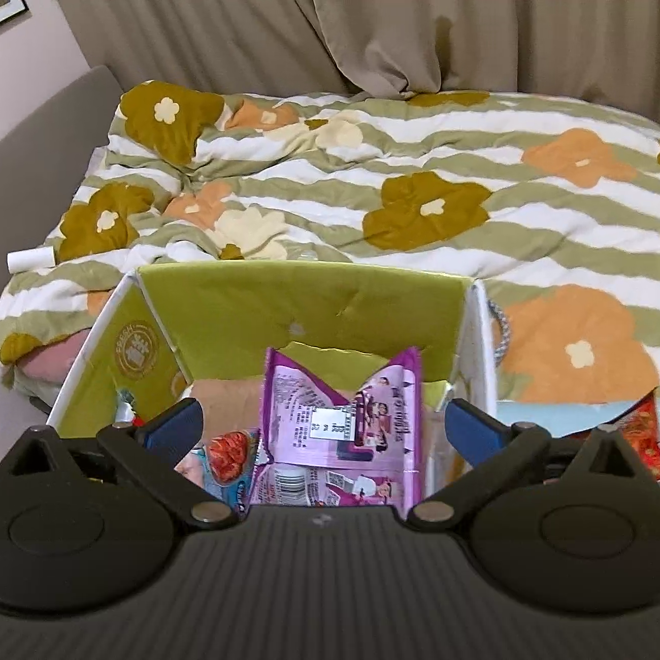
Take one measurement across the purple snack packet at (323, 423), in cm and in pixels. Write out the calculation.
Physical span ~ 9.6 cm
Opposite edges: (260, 418), (419, 432)
Span in pixels = sqrt((419 - 260)**2 + (432 - 418)**2) = 160 px
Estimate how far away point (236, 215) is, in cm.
79.0
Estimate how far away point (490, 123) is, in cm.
77.6
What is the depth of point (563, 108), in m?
0.764
